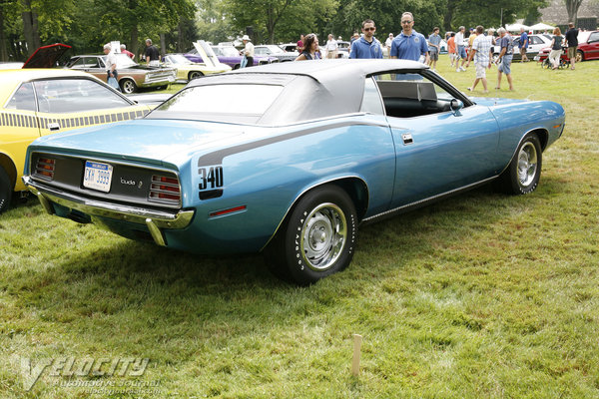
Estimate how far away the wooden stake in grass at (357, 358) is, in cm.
254.5
